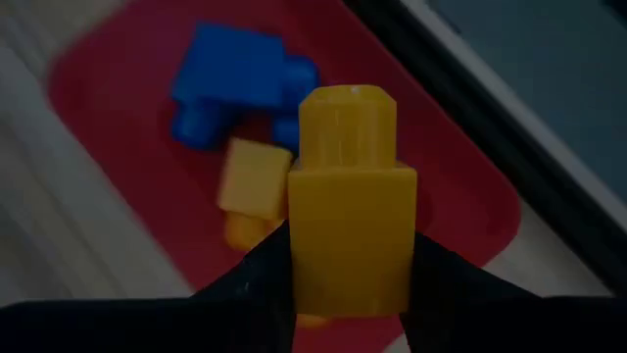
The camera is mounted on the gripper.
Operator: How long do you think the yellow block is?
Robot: 0.061m.
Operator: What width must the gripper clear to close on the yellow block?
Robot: 0.032m.
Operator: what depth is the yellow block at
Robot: 0.080m.
